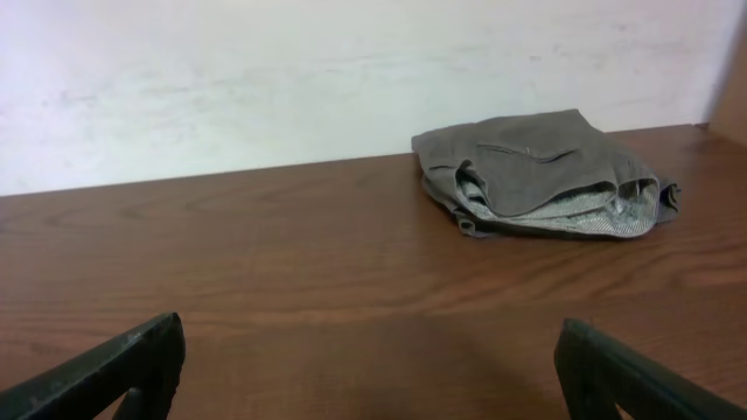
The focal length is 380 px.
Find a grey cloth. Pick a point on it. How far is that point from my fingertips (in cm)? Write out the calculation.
Where the fingertips would meet: pixel (369, 347), depth ~ 9.5 cm
Grey cloth: pixel (530, 173), depth ~ 43.7 cm
Ahead = object depth - fingertip depth = 43.7 - 9.5 = 34.2 cm
Right of the fingertips ~ 18.6 cm
Down from the fingertips ~ -7.6 cm
Total distance = sqrt(ahead**2 + right**2 + down**2) = sqrt(34.2**2 + 18.6**2 + (-7.6)**2) = 39.7 cm
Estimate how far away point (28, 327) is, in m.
0.354
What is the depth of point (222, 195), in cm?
55.1
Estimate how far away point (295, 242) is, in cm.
43.1
